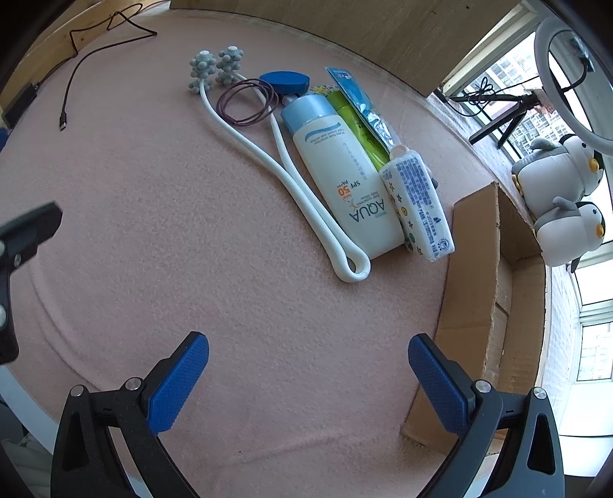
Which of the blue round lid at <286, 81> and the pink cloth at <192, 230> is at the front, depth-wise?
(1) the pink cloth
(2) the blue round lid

1

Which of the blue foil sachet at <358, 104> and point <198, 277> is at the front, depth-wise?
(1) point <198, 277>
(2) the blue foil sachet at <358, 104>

1

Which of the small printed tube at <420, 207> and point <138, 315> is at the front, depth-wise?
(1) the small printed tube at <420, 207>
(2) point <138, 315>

2

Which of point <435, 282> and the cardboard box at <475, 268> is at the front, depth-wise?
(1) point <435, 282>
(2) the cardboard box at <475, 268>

2

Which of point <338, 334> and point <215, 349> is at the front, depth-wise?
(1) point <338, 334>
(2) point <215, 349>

2

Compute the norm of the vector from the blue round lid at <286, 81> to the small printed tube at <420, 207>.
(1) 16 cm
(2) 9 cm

1

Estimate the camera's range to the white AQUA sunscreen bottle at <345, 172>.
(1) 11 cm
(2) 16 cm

2

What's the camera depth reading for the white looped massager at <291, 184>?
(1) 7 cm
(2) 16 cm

2

